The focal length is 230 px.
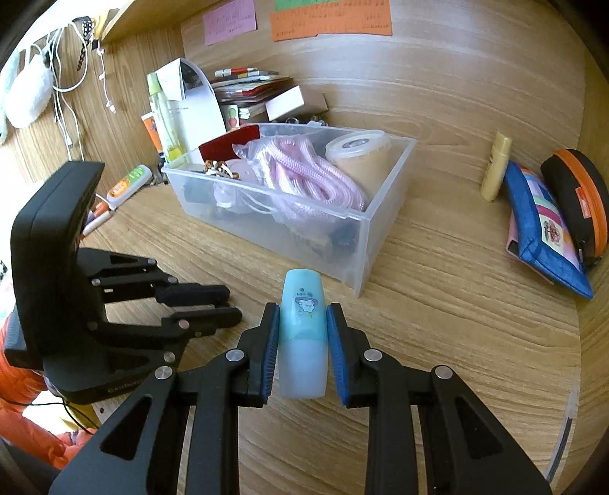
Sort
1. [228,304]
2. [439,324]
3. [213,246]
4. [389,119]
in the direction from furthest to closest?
[389,119], [213,246], [228,304], [439,324]

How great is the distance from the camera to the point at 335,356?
0.284ft

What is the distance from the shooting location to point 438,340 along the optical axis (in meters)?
0.145

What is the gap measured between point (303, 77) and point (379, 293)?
366 mm

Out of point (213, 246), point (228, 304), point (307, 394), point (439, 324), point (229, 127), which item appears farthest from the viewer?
point (229, 127)

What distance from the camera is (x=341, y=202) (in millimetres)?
191

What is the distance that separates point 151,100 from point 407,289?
0.490 meters

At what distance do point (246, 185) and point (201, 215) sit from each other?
121 millimetres

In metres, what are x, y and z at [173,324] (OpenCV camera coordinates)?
(-0.082, 0.046, 0.132)

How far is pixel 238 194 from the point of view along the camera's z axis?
0.185 metres

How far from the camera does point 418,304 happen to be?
16.8 centimetres

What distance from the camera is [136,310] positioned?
0.188m

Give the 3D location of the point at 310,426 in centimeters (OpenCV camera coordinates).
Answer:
(0.6, 10.7, 11.7)

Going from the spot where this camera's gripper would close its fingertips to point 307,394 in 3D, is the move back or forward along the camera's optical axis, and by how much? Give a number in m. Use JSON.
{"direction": "back", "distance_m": 0.036}

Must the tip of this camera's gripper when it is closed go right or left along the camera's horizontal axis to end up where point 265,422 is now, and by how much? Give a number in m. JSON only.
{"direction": "left", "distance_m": 0.024}

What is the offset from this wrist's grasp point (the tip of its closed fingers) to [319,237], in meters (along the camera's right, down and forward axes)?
(0.012, -0.048, 0.035)

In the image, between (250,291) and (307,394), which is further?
(250,291)

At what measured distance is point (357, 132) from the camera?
23.2cm

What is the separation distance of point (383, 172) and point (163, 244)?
0.856ft

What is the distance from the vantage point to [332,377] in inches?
5.54

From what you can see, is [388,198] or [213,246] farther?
[213,246]

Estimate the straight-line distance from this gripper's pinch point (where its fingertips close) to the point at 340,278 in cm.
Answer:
6.8

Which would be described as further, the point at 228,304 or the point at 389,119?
the point at 389,119

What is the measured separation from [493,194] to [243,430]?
381mm

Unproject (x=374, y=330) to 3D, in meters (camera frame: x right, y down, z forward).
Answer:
(0.053, 0.056, 0.160)

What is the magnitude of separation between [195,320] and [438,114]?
1.256ft

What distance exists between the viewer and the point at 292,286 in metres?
0.128
